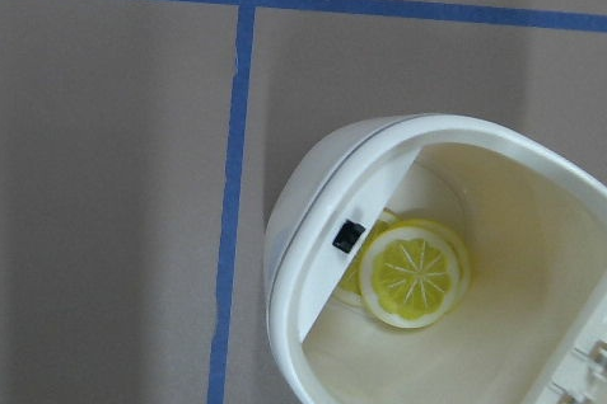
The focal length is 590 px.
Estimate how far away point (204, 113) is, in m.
0.35
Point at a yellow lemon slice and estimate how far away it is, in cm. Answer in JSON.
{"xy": [411, 268], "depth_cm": 33.6}
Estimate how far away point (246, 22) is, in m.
0.35
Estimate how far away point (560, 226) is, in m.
0.27
